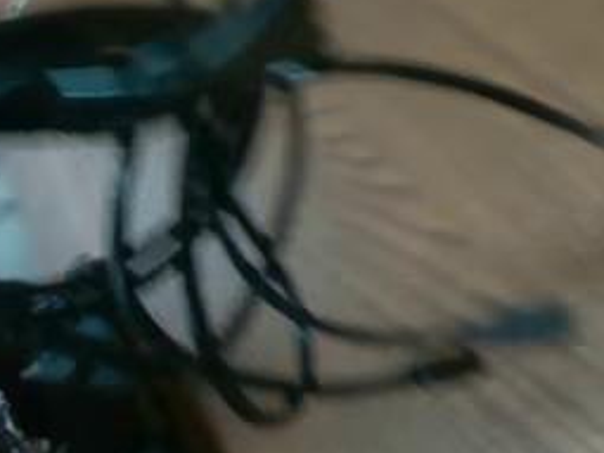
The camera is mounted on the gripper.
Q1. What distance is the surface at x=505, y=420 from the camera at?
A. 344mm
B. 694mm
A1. A

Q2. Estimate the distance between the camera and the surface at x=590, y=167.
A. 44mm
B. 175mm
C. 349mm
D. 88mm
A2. C

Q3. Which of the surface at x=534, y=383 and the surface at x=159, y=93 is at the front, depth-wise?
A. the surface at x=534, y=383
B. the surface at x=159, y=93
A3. B

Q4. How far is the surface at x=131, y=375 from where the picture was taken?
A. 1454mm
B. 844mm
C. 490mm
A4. C

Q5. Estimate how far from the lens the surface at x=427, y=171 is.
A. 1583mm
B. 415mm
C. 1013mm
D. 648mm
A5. B

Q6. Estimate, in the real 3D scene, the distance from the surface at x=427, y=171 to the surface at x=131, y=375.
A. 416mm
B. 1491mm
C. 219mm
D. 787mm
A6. C

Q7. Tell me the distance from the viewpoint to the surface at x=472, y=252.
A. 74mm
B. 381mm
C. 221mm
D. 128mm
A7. B

